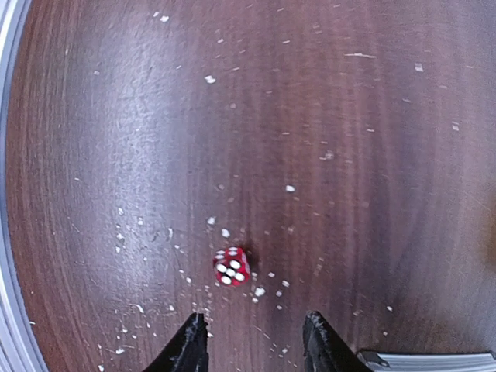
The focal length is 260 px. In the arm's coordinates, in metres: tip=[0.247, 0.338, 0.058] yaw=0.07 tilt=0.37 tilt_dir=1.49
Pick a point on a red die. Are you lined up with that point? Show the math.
Red die: at (231, 267)
Going straight down, the gripper lands at: (250, 277)
Gap right in the image ≈ -0.010 m
Gap up in the image ≈ 0.012 m
Image right, in the arm's axes = (cos(yaw), sin(yaw)) = (cos(0.07), sin(0.07)) = (0.998, 0.070)
Image up, in the arm's axes = (-sin(yaw), cos(yaw)) = (-0.070, 0.998)
Move = gap right · image right + gap up · image up = -0.010 · (0.998, 0.070) + 0.012 · (-0.070, 0.998) = (-0.011, 0.011) m
Target = tip + move = (0.247, 0.338) + (-0.011, 0.011) = (0.236, 0.349) m
Distance to move = √((-0.011)² + 0.011²) = 0.016 m
Lined up (within 0.02 m)? 0.016 < 0.02, so yes
